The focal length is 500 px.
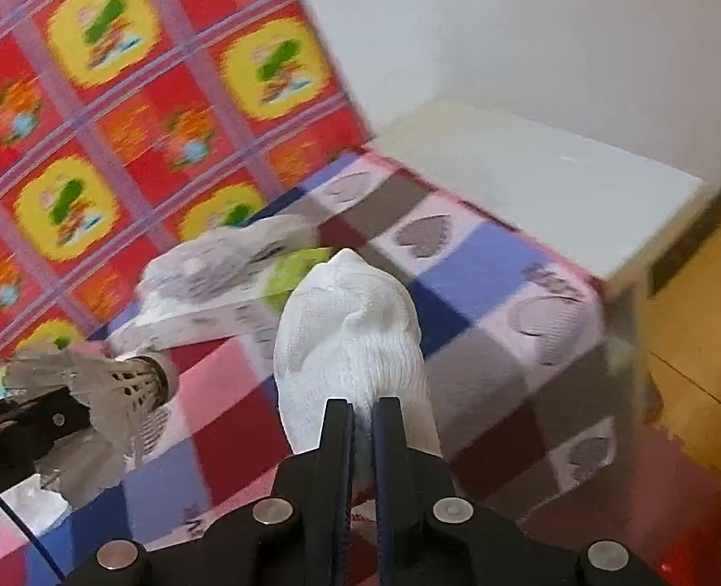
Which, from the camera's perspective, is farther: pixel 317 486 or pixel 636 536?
pixel 636 536

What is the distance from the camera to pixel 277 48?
0.524 meters

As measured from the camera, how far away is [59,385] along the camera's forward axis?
6.06 inches

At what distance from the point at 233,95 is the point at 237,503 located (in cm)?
43.6

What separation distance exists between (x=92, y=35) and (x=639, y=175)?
0.556 meters

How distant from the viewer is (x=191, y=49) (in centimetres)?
48.5

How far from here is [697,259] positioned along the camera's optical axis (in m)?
1.143

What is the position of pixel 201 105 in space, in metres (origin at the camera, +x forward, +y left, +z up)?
(0.520, 0.181, 0.212)

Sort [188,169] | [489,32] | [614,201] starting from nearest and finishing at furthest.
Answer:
[614,201] < [188,169] < [489,32]

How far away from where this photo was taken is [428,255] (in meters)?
0.403

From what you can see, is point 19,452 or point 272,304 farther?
point 272,304

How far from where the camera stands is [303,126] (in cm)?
58.5

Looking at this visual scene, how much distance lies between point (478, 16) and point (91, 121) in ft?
1.704

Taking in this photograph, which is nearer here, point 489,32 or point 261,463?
point 261,463

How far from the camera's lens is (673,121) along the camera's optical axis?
0.904 m

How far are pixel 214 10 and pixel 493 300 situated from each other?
0.428 m

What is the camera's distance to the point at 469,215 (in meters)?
0.414

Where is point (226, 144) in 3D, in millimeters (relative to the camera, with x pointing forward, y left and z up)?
(555, 158, 174)

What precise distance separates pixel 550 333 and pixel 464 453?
0.313 ft

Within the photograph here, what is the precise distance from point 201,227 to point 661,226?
1.629 ft

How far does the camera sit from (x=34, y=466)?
132mm

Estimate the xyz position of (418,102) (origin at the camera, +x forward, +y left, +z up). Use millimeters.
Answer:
(634, -77, 256)

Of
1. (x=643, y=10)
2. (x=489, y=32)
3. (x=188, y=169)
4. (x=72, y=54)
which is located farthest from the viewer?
(x=643, y=10)
